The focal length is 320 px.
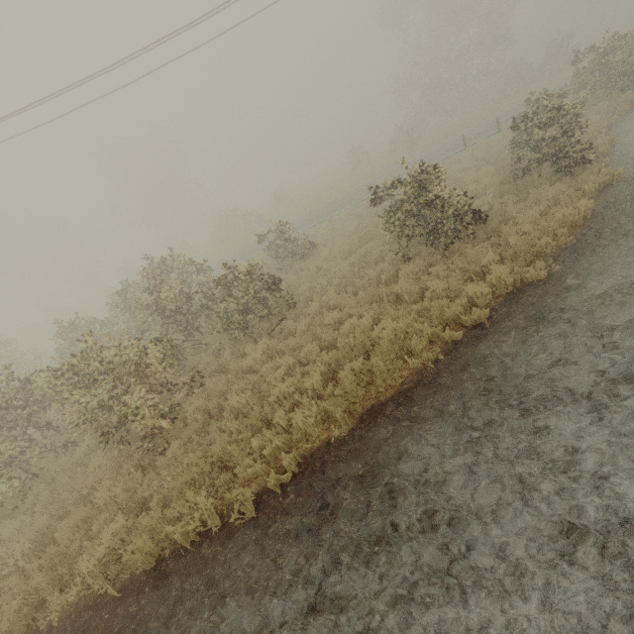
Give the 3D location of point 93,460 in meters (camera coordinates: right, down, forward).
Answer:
(-5.79, 3.71, 8.21)

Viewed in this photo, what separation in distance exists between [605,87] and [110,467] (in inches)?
1009

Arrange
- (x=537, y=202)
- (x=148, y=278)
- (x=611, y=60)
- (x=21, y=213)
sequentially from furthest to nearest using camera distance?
(x=21, y=213) → (x=611, y=60) → (x=148, y=278) → (x=537, y=202)

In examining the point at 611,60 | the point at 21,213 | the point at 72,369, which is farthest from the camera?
the point at 21,213

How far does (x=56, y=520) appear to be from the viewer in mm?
7312

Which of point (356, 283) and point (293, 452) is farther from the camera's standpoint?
point (356, 283)

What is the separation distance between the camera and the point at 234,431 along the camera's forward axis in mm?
6871

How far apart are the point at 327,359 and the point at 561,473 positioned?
15.0 feet

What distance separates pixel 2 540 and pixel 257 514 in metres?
6.70

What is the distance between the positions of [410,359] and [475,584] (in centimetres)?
358

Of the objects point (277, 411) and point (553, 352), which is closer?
point (553, 352)

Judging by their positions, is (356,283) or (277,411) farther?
(356,283)

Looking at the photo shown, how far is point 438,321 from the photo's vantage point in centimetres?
696

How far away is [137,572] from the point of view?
195 inches

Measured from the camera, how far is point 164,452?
7.79 metres

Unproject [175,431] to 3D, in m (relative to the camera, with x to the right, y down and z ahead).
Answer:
(-3.52, 2.85, 7.91)

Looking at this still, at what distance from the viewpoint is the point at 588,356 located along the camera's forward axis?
5.04 m

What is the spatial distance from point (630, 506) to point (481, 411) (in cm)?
187

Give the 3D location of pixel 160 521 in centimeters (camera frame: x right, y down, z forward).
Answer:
(-271, 356, 551)

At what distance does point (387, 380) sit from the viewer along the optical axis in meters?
6.23

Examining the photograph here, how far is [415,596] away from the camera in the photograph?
3.53 m

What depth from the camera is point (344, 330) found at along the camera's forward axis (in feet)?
26.3
